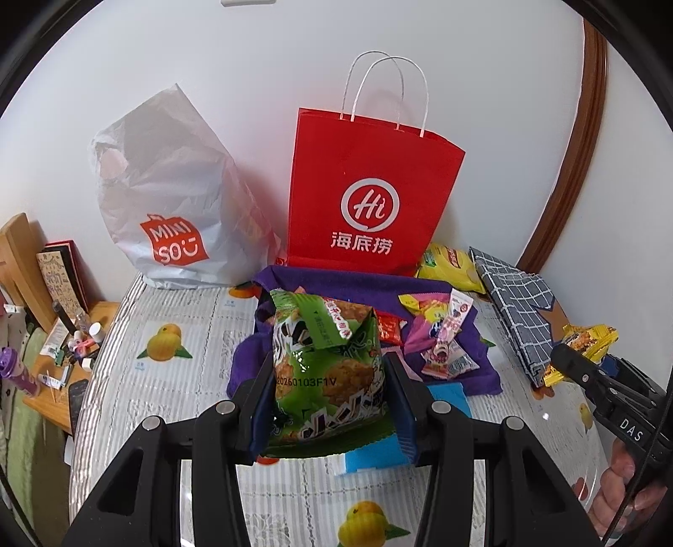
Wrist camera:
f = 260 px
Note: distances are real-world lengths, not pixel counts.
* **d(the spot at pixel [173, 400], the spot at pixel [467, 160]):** 65.0 centimeters
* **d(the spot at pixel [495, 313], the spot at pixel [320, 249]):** 38.6 centimeters
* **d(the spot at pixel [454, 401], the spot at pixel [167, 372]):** 35.8 centimeters
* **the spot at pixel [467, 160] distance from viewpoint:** 43.2 centimeters
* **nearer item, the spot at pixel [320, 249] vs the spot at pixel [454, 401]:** the spot at pixel [454, 401]
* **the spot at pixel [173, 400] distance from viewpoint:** 25.5 centimeters
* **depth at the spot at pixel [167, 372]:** 28.0 centimeters
